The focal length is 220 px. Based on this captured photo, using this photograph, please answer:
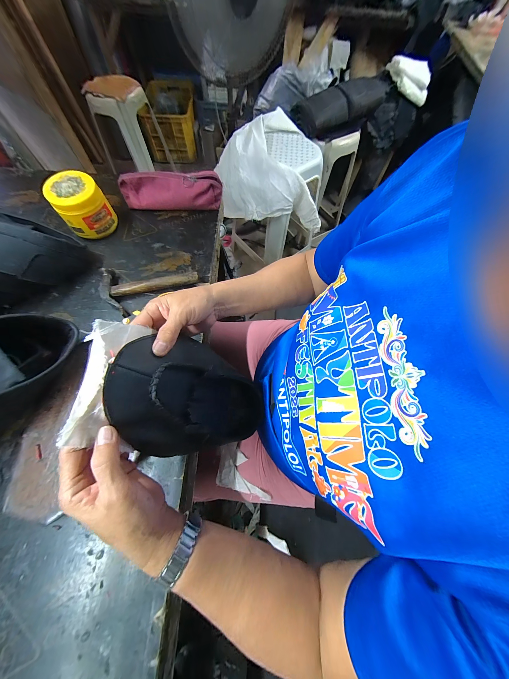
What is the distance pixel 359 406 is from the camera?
201mm

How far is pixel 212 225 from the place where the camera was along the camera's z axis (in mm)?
520

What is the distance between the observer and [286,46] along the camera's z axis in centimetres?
105.8

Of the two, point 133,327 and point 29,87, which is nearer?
point 133,327

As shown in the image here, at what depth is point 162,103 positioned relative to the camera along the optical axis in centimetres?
157.1

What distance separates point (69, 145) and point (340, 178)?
5.224 ft

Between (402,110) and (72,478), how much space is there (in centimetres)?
172.5

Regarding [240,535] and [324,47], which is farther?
[324,47]

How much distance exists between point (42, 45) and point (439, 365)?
2.681 meters

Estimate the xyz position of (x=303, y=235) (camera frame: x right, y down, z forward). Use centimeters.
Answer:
(30.1, -63.5, 133.6)

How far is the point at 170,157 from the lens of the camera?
5.545ft

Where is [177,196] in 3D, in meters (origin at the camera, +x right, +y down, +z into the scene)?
(-0.176, -0.329, 0.500)

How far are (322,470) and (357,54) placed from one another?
6.240ft

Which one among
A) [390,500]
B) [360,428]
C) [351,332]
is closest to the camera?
[390,500]

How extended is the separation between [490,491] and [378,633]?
0.482ft

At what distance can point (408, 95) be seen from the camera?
3.317 ft

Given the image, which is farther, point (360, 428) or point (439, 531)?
point (360, 428)

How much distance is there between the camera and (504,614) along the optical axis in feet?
0.361

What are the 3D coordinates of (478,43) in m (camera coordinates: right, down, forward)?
(0.933, -1.230, 0.908)

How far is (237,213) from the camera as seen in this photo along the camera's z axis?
38.42 inches

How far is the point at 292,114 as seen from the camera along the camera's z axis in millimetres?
910

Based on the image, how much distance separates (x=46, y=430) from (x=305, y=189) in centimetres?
105.3

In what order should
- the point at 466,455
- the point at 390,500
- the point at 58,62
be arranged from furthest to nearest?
1. the point at 58,62
2. the point at 390,500
3. the point at 466,455
